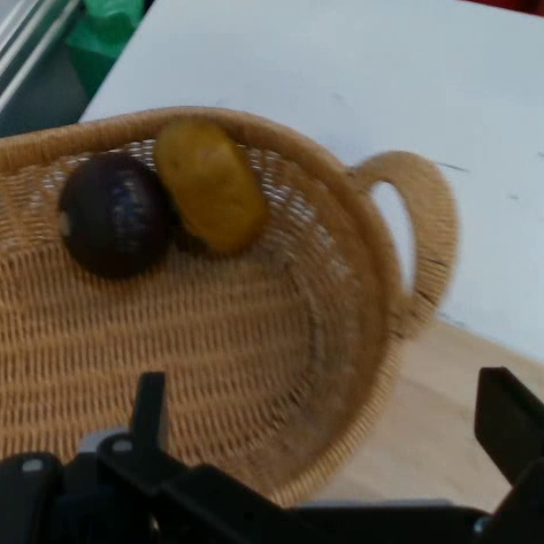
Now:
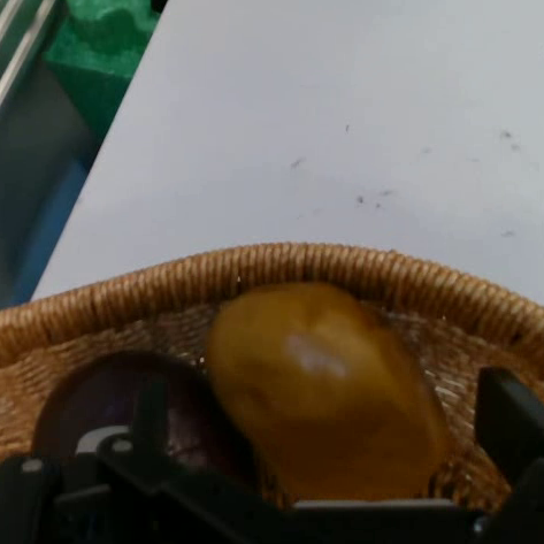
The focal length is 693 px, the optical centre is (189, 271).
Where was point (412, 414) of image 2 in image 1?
[247, 177]
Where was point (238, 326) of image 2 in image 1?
[170, 134]
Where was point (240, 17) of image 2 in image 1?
[197, 17]
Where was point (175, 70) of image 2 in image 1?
[153, 44]
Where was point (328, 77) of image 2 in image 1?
[245, 55]
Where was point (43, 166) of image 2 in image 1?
[52, 122]
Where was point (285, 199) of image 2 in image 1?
hidden
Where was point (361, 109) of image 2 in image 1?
[262, 74]
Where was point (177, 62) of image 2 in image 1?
[155, 40]
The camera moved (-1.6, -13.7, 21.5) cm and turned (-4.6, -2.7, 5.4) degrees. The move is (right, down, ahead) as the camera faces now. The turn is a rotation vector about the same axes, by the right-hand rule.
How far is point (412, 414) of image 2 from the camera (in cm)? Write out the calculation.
Match in image 1: (247, 177)
Lens distortion: small
With the camera's turn undone = (247, 177) rotated by (4.6, 2.7, -5.4) degrees = (269, 112)
Parallax in y = 112 - 414 = -302 px
Pixels from centre = 112 - 271 = -159 px
Depth = (focal length × move down - pixels from centre × move ahead) / parallax = (693 × (-13.7) - (-159) × 21.5) / (-302) = (-9494.1 - (-3418.5)) / (-302) = -6075.6 / (-302) = 20.1 cm
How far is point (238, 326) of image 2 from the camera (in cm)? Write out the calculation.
Match in image 1: (170, 134)
Lens distortion: small
With the camera's turn undone = (170, 134) rotated by (4.6, 2.7, -5.4) degrees = (187, 76)
Parallax in y = 76 - 326 = -250 px
Pixels from centre = 76 - 271 = -195 px
Depth = (focal length × move down - pixels from centre × move ahead) / parallax = (693 × (-13.7) - (-195) × 21.5) / (-250) = (-9494.1 - (-4192.5)) / (-250) = -5301.6 / (-250) = 21.2 cm
